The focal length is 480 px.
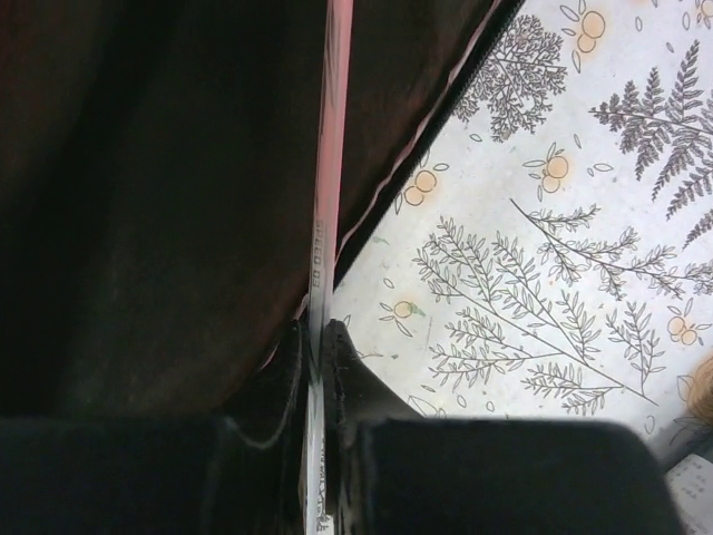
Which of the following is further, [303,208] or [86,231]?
[303,208]

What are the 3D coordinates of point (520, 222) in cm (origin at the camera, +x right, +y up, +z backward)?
(7.4, 2.0, -22.5)

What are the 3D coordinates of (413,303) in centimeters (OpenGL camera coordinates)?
(2.6, -1.7, -22.5)

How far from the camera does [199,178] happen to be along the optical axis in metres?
0.20

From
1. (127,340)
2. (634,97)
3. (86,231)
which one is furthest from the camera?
(634,97)

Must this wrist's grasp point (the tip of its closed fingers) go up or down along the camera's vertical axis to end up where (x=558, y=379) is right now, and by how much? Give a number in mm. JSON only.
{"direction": "down", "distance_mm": 36}

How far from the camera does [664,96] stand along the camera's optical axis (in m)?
0.22

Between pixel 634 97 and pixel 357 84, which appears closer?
pixel 357 84

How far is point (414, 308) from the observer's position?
0.23 m

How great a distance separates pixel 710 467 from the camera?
237mm

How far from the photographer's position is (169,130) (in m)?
0.19

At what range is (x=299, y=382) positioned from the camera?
0.308 feet

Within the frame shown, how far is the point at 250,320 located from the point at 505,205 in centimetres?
12.7

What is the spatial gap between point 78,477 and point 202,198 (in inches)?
7.18

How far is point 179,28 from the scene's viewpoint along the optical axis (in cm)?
18.0

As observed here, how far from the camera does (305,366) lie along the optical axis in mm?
103

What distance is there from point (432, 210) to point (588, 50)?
9.4 centimetres

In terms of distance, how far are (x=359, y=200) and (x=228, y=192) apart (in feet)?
0.19

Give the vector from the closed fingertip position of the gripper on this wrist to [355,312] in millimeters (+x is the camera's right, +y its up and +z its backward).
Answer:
(12, -1, -73)

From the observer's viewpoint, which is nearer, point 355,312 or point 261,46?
point 261,46

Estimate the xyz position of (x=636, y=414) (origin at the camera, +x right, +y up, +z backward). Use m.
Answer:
(0.145, -0.076, -0.259)

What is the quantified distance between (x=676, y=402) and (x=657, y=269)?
0.248 ft

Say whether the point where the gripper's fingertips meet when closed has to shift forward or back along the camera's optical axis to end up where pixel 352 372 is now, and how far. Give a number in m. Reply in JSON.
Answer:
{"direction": "back", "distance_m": 0.048}

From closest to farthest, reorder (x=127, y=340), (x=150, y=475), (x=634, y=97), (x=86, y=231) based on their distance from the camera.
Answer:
(x=150, y=475) → (x=86, y=231) → (x=127, y=340) → (x=634, y=97)

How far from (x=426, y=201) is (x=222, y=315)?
4.11 inches

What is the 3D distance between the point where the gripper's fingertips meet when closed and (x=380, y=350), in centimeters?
8.4

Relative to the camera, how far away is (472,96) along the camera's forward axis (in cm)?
21.0
